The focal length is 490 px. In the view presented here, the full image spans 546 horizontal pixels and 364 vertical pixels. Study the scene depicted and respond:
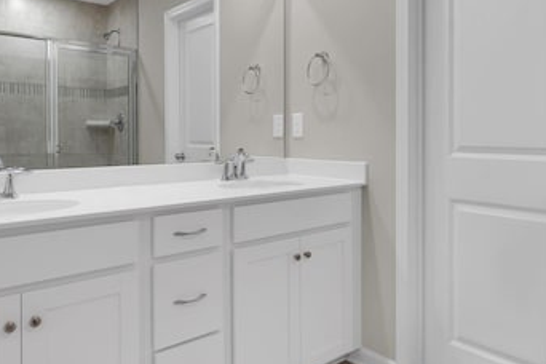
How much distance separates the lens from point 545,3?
1.62m

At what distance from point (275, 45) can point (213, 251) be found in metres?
1.28

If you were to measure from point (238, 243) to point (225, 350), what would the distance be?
1.22ft

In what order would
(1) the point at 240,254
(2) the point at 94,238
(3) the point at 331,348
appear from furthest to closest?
(3) the point at 331,348, (1) the point at 240,254, (2) the point at 94,238

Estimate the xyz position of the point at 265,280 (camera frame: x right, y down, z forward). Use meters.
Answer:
(-0.02, 0.37, 1.92)

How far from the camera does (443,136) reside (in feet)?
6.55

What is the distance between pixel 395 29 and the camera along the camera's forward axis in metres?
2.04

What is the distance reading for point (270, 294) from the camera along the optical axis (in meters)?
1.94

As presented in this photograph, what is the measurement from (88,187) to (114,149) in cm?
19

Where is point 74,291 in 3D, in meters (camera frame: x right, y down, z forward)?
(-0.55, 0.30, 1.45)

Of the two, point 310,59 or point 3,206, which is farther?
point 310,59

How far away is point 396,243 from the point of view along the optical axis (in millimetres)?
2127

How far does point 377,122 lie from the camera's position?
7.06 feet

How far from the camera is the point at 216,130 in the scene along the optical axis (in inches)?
96.3

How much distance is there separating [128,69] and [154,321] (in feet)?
3.62

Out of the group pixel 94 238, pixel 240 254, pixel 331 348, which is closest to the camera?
pixel 94 238

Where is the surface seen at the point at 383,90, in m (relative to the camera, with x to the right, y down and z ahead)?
(0.49, -0.41, 2.11)

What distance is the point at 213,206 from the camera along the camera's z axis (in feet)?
5.71

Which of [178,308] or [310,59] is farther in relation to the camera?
[310,59]

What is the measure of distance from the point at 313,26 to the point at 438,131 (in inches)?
33.6

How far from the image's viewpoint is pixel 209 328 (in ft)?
5.76

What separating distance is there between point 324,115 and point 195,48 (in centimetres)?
71
